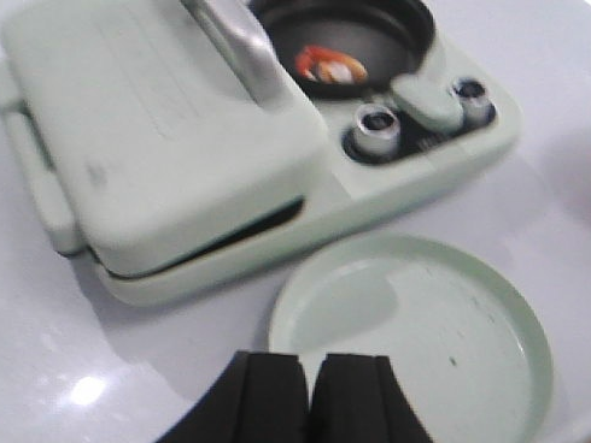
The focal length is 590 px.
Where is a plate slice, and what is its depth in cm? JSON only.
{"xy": [413, 300], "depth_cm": 42.9}
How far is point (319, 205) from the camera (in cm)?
40.9
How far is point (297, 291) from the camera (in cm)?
41.8
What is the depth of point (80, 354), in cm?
40.1
